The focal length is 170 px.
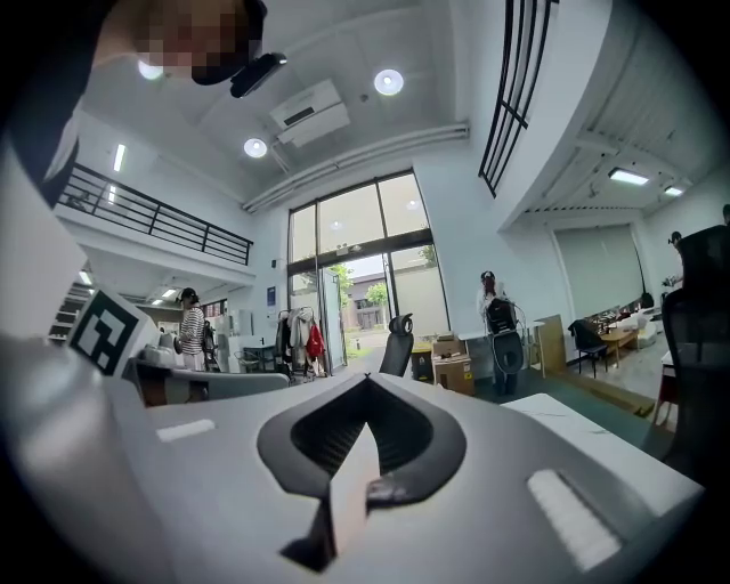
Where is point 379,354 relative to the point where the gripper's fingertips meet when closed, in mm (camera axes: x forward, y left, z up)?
(3229, -227, -1247)

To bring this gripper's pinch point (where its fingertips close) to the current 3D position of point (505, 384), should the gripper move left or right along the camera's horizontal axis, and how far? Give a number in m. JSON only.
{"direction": "right", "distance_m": 1.594}

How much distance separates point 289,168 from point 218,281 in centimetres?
326.1

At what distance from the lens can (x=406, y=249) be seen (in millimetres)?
3180

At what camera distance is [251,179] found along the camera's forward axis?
12.913 ft

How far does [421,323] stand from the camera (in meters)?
2.895

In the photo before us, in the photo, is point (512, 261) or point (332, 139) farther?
point (332, 139)

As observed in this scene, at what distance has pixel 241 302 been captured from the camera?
12.921 ft

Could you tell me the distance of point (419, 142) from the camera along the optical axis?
2.752 metres

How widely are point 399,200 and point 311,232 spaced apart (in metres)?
2.155

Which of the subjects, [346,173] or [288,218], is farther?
[288,218]

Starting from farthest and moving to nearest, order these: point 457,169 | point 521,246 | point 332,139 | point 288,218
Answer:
1. point 288,218
2. point 332,139
3. point 457,169
4. point 521,246

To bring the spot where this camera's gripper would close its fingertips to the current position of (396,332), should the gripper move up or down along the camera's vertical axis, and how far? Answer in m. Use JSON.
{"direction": "down", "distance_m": 0.275}

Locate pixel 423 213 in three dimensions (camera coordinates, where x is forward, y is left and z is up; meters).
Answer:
(3.106, -1.077, 1.474)

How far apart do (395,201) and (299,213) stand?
2.544 metres

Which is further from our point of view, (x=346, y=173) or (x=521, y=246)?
(x=346, y=173)

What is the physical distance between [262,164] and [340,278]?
3809 mm

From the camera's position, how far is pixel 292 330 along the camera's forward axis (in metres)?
2.983

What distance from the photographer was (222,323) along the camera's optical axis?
352.5 cm

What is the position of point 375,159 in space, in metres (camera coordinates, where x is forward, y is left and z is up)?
(3.184, -0.161, 2.809)

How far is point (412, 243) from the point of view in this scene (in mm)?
3082

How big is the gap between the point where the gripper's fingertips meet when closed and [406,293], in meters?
3.038

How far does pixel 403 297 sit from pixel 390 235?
1.230 meters

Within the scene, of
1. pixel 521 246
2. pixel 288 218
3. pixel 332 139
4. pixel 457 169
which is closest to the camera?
pixel 521 246

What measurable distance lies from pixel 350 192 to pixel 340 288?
2.307 meters

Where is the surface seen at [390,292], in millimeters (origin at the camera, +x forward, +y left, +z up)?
(3156, -413, -55)

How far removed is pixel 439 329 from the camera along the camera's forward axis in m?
2.770
